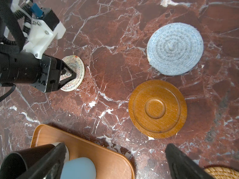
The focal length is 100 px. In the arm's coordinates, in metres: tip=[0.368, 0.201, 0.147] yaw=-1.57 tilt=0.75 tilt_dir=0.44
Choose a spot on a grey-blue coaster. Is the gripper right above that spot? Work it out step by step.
Grey-blue coaster: at (175, 48)
Going straight down, the gripper lands at: (135, 127)
Offset right in the picture: about 0.090 m
Offset up in the picture: about 0.152 m
Picture right, in the arm's axes = (cos(yaw), sin(yaw)) = (cos(-1.57), sin(-1.57)) = (0.001, -1.000)
Picture up, in the arm's axes = (-sin(yaw), cos(yaw)) = (1.000, 0.001)
Move = offset right * picture right + offset up * picture up = 0.090 * (0.001, -1.000) + 0.152 * (1.000, 0.001) = (0.152, -0.090) m
Goal = tip + move = (0.368, 0.201) + (0.152, -0.090) = (0.520, 0.111) m
Length of the move = sqrt(0.152^2 + (-0.090)^2) = 0.177 m
Lined up (within 0.02 m)? 0.177 >= 0.02, so no
